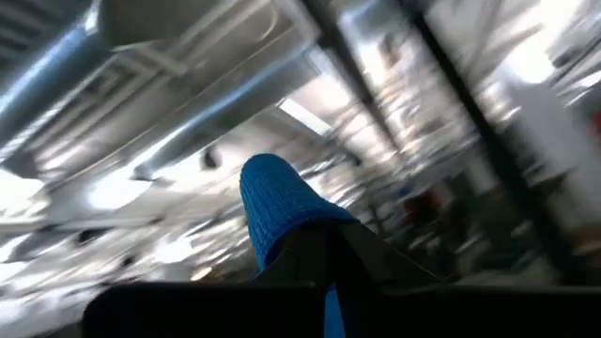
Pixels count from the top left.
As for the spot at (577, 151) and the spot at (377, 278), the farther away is the spot at (577, 151).
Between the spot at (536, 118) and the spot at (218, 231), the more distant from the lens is the spot at (218, 231).
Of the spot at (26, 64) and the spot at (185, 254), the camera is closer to the spot at (26, 64).
